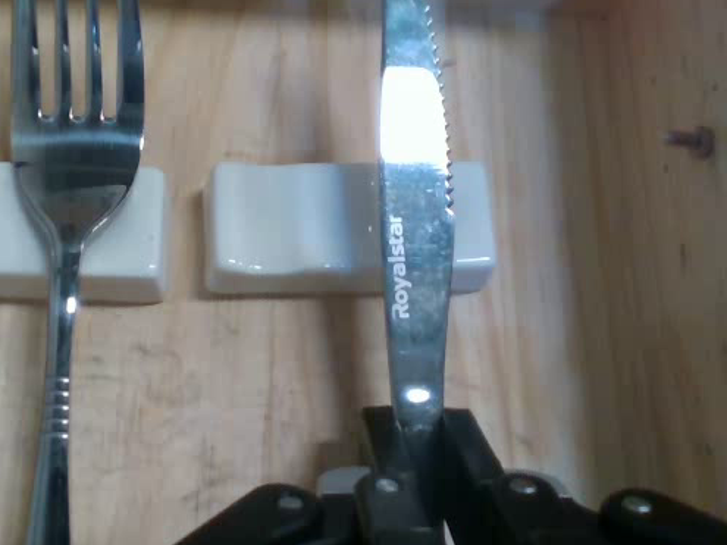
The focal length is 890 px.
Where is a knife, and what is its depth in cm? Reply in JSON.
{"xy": [414, 153], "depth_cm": 19.2}
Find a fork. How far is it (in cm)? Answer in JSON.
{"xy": [75, 163], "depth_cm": 22.3}
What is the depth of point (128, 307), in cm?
23.6
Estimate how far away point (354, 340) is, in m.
0.24
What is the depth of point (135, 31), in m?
0.23
